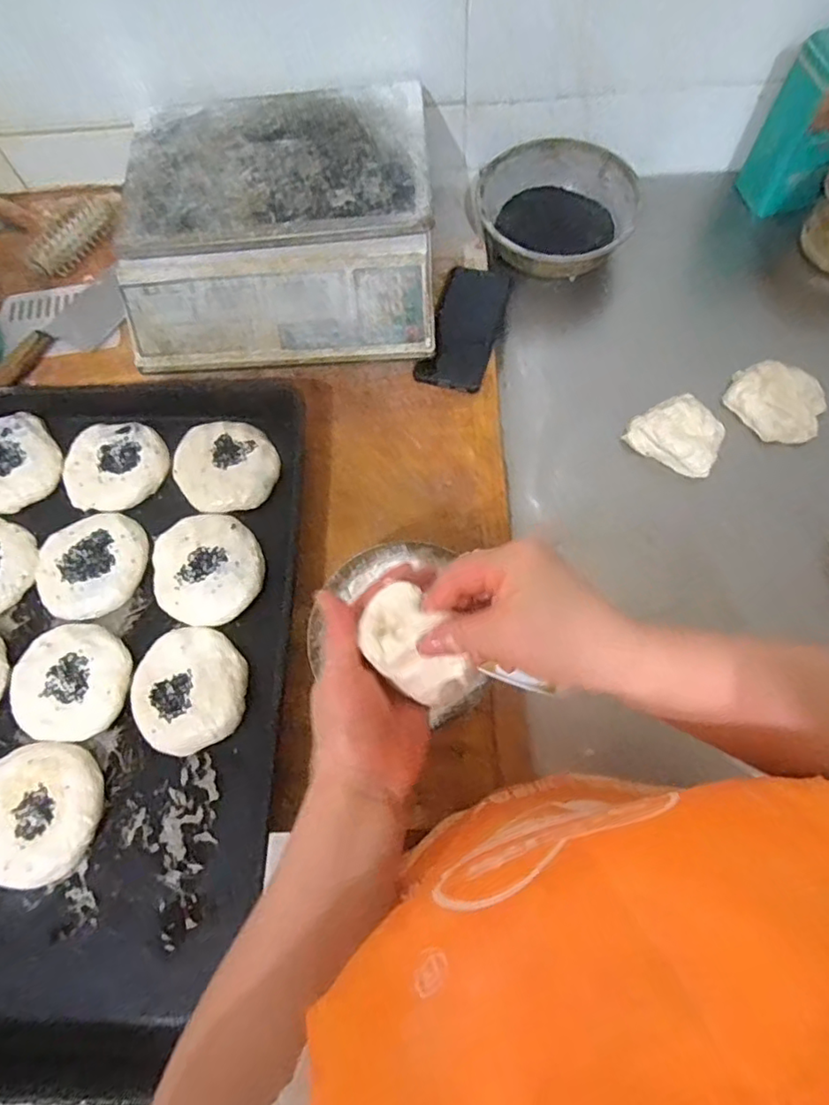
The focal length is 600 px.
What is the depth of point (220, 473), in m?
0.602
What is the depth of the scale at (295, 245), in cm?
67.1
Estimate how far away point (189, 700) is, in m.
0.512
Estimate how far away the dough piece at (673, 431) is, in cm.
63.7
